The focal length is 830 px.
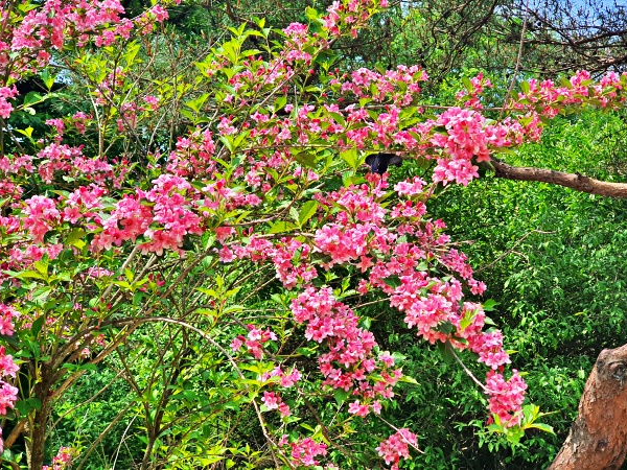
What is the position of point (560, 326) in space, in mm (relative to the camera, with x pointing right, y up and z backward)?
(1334, -494, -4410)

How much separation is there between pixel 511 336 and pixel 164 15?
2517 mm

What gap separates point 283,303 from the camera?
2.67m

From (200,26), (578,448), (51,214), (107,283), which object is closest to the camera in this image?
(51,214)

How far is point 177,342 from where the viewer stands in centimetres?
369

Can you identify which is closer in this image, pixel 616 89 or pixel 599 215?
pixel 616 89

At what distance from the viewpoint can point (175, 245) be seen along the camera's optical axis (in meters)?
1.62

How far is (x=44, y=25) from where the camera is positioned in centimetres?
222

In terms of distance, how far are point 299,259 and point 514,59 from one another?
4.08 metres

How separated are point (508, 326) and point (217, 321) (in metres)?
2.45

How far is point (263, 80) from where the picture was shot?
2494 millimetres

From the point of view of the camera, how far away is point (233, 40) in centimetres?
243

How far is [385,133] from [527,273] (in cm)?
238

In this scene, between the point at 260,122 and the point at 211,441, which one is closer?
the point at 260,122

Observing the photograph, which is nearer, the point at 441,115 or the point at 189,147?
the point at 441,115

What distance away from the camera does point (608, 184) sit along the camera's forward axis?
383cm

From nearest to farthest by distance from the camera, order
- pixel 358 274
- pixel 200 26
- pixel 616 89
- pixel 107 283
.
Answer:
pixel 107 283 < pixel 616 89 < pixel 358 274 < pixel 200 26

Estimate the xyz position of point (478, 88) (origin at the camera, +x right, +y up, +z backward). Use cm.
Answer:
(53, 48, -266)

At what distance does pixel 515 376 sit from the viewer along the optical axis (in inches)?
72.5

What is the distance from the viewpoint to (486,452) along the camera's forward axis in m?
4.50

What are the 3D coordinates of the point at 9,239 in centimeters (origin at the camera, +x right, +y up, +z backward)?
(-67, -1, -186)

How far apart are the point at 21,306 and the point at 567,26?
3263mm

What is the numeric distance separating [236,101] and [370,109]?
0.42 meters
